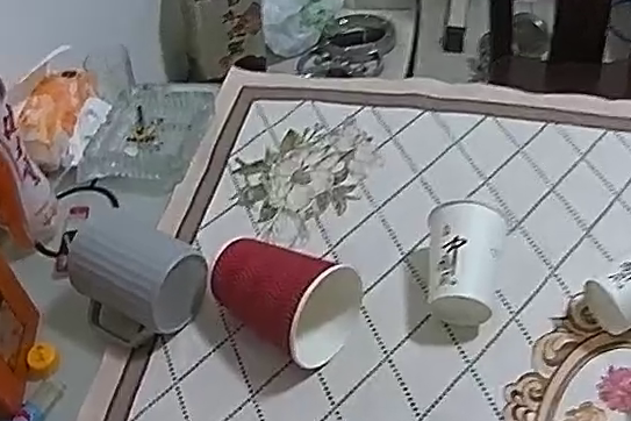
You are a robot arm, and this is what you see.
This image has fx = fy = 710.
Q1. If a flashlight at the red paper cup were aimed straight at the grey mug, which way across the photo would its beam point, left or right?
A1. Left.

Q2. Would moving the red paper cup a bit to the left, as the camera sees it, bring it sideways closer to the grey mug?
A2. Yes.

